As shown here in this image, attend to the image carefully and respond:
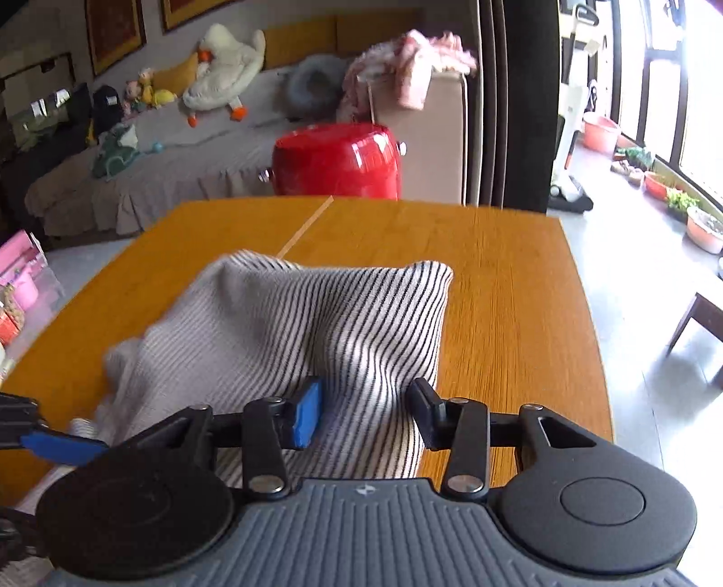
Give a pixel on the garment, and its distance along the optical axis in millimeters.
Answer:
(315, 316), 159 millimeters

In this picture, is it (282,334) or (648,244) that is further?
(648,244)

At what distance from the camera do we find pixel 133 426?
0.14 m

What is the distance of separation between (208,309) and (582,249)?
1448 mm

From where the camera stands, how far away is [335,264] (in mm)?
288

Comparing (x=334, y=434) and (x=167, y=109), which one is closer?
(x=334, y=434)

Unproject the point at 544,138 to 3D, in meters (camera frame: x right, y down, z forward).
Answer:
(0.719, -0.678, 1.094)

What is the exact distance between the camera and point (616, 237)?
127.1 centimetres

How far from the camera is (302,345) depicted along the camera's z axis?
15.2 centimetres

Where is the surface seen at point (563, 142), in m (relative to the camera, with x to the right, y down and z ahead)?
(0.979, -0.812, 1.315)

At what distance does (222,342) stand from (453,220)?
0.25 m

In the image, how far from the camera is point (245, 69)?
1276 mm

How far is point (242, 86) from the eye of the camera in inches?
50.85

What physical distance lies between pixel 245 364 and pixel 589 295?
3.900ft

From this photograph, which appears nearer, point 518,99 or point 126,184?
point 518,99

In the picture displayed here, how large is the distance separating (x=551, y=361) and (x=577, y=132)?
1.75 metres

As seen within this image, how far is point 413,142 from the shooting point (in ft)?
2.51

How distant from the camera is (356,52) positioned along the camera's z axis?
1.23 m
